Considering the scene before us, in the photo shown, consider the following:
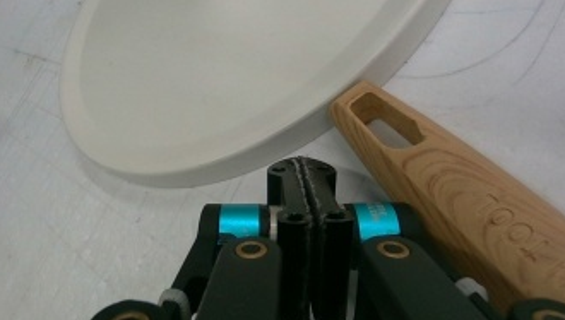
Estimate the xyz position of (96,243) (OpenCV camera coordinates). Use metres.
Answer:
(-0.076, 0.034, 0.147)

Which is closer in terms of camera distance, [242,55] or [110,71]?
[242,55]

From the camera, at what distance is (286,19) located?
131mm

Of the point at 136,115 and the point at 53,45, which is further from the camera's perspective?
the point at 53,45

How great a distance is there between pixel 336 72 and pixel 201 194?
62mm

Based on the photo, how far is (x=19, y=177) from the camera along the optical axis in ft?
0.652

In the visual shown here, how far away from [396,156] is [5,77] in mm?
304

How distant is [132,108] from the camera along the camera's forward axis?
0.154 metres

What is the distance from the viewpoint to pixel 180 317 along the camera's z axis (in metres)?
0.062

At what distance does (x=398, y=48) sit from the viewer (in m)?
0.111

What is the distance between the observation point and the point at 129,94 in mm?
160

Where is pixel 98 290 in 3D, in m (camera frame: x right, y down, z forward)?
(-0.070, 0.050, 0.136)

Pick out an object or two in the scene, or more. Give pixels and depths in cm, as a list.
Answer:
- light wooden handle (447, 187): 7.7 cm

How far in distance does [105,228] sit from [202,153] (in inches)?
2.39

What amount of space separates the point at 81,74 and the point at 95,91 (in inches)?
0.88

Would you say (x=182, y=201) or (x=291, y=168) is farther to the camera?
(x=182, y=201)

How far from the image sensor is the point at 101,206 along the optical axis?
0.155 m

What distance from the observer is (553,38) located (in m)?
0.099
